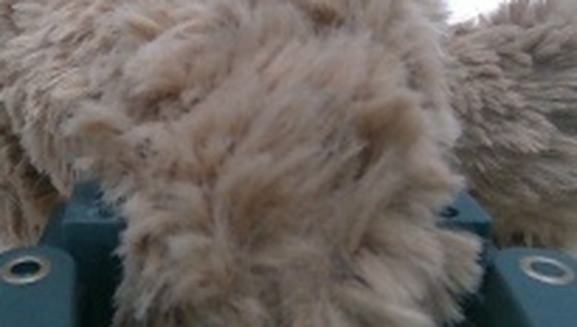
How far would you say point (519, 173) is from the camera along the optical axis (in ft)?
0.543

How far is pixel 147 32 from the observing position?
0.080 metres

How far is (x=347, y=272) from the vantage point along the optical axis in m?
0.072

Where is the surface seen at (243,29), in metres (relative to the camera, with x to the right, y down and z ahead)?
(-0.006, -0.017, 0.077)

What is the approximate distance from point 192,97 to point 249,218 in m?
0.016

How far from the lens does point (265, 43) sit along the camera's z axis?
0.077m

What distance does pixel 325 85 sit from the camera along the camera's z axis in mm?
75

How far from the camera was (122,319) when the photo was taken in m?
0.072

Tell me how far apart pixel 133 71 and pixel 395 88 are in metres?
0.032

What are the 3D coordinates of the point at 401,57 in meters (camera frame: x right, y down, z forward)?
(0.014, -0.013, 0.078)

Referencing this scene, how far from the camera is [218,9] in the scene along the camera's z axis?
78 mm

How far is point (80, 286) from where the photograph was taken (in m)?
0.071

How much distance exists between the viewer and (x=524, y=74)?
0.544 feet

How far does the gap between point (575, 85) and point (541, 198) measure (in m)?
0.030

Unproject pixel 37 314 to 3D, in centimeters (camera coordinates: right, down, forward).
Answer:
(-2.6, 1.6, 6.1)

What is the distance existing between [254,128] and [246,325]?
23 millimetres

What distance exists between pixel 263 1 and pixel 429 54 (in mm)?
22

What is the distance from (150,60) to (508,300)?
0.050 m
